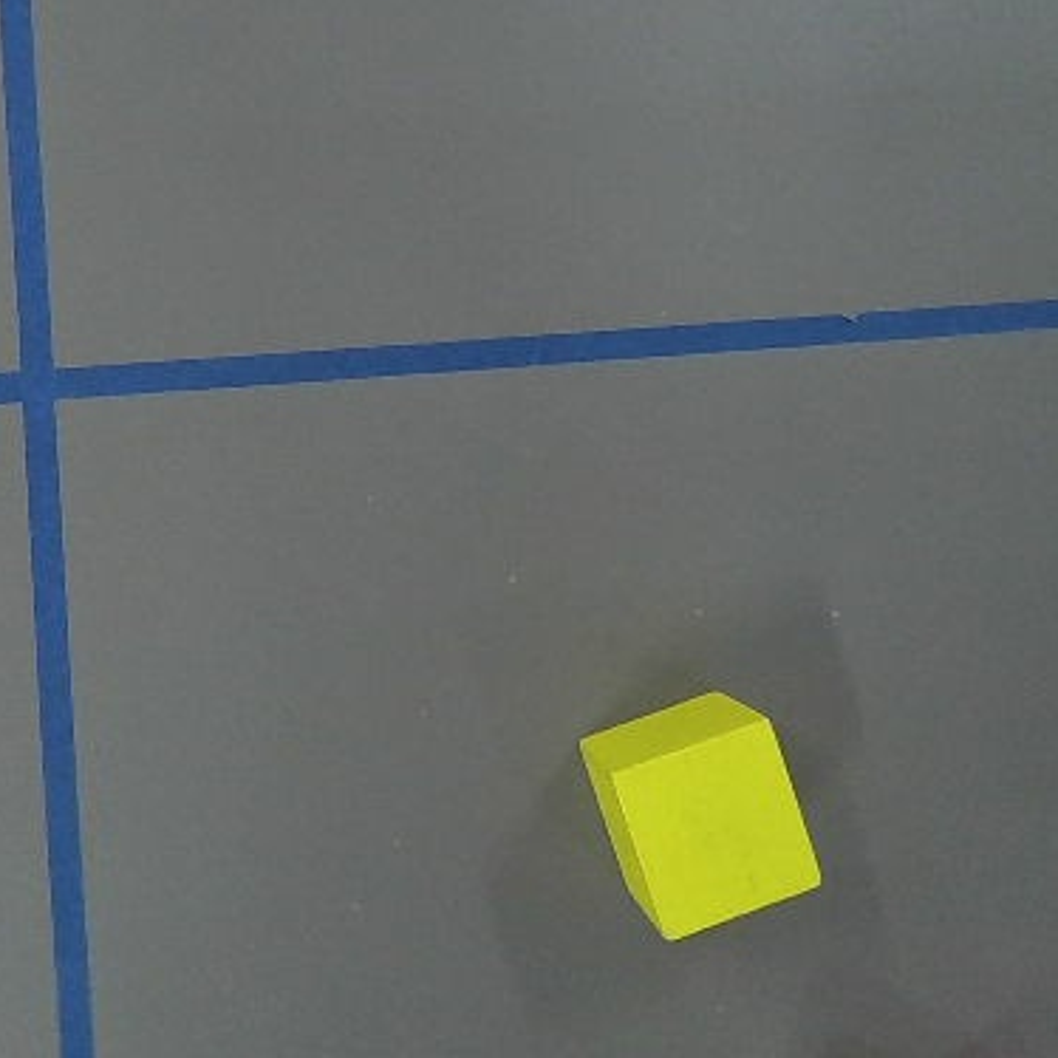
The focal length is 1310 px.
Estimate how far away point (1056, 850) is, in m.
0.436
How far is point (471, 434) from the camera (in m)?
0.427
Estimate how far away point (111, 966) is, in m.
0.407
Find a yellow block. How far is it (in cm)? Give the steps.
Position in the image: (691, 776)
Edges: (665, 711), (739, 916)
Size in the image = sqrt((739 - 665)^2 + (916 - 711)^2) = 218 px
Physical size ≈ 6.2 cm
Distance = focal length * physical size / size in the image = 1310 * 6.2 / 218 = 37.3 cm
